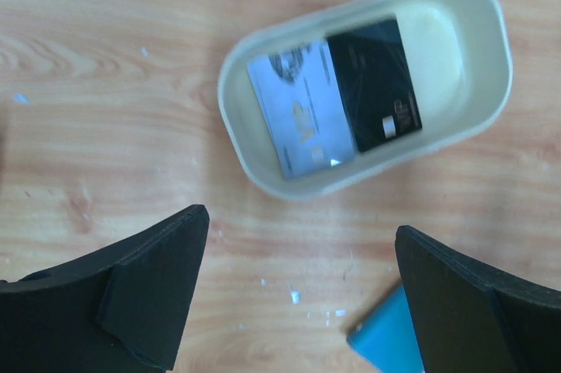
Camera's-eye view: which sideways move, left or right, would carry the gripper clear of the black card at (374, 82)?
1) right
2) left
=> 2)
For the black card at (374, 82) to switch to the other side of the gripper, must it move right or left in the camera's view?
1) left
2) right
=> 1)
